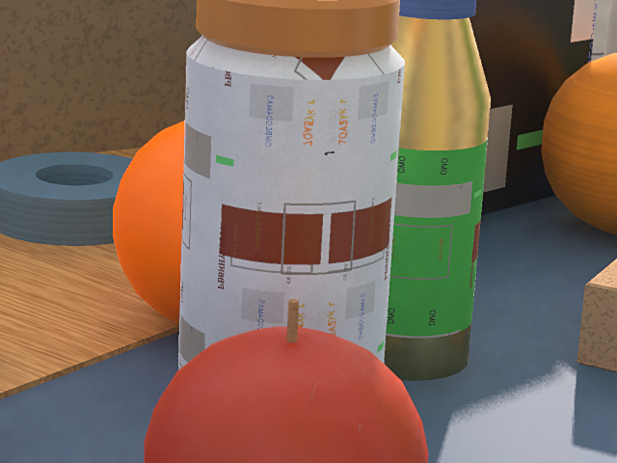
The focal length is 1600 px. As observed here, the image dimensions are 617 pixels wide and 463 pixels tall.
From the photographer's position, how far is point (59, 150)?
29.79 inches

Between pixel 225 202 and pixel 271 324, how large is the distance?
0.036 metres

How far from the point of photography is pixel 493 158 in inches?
27.32

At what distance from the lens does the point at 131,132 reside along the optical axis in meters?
0.774

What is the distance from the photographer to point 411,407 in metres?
0.383

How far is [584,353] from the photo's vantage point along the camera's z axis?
1.784ft

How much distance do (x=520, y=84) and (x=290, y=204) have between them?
291 mm

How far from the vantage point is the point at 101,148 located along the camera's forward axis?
0.768 meters

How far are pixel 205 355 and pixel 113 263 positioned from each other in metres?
0.237

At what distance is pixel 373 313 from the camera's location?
17.70 inches

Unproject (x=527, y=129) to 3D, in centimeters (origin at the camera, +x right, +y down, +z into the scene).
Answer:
(9.7, -4.5, 70.6)

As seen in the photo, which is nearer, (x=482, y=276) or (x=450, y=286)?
(x=450, y=286)

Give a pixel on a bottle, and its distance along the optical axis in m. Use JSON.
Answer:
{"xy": [437, 190], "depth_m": 0.506}

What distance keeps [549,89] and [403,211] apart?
22.3cm

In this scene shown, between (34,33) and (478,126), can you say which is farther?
(34,33)

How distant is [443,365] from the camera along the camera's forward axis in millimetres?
527

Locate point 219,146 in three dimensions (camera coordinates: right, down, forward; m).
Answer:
(-0.024, -0.023, 0.428)

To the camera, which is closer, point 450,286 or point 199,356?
point 199,356
